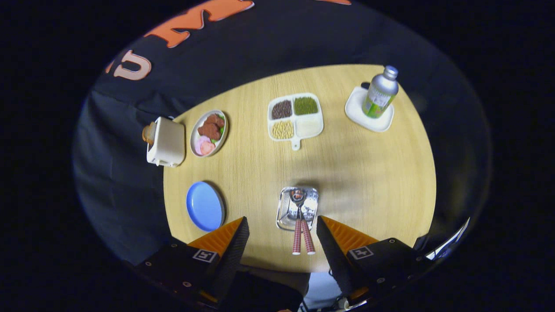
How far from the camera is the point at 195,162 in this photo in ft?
1.686

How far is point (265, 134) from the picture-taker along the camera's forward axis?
42.1 centimetres

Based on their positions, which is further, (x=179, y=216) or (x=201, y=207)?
(x=179, y=216)

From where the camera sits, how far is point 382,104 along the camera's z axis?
0.234 metres

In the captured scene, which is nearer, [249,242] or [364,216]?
[364,216]

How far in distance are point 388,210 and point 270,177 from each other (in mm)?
329

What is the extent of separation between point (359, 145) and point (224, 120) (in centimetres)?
44.2

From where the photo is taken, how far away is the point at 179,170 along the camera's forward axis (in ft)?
1.808

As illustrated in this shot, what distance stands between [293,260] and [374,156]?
382 mm

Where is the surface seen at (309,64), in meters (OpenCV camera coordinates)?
(0.118, -0.408, 0.441)

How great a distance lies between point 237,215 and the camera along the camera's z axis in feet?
1.278

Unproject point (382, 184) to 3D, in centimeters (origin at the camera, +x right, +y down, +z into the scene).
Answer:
(25.1, 7.4, 27.1)

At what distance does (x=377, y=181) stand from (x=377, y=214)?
92 millimetres

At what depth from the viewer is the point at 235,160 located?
438mm

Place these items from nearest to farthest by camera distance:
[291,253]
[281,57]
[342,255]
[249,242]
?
[342,255] < [291,253] < [249,242] < [281,57]

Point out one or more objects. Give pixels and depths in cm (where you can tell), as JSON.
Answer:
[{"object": "spoon", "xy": [297, 198]}, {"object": "white coaster-like tray", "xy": [357, 113], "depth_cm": 33.2}, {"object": "white toaster", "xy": [166, 141], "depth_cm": 45.8}, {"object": "round wooden desk", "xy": [370, 174], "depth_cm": 28.9}, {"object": "metal bottle", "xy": [380, 93], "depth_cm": 20.5}, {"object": "small shiny metal plate", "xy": [287, 214], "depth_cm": 30.3}]

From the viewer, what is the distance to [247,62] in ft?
1.452

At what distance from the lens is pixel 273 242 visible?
0.329m
